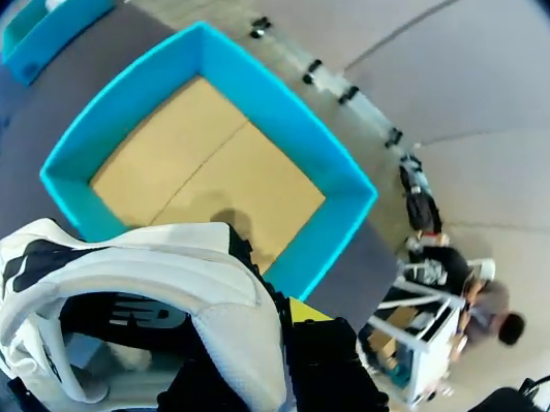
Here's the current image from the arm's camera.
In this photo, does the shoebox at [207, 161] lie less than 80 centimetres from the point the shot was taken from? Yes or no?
yes
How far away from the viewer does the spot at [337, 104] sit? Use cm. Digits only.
136.3
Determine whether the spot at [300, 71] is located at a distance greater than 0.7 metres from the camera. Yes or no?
yes
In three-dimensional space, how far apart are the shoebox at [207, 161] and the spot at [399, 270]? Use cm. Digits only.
54.3
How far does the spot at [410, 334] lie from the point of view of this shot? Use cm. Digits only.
79.9
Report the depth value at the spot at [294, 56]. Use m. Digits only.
1.263
